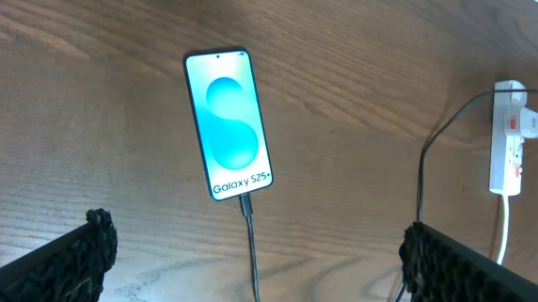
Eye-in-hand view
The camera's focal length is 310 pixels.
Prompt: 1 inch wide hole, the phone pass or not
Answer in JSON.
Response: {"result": false}

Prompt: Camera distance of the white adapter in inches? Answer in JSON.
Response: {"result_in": 20.0}

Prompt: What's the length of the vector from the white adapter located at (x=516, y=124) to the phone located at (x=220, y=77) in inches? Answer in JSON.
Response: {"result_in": 20.1}

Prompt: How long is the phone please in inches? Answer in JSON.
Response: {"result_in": 6.3}

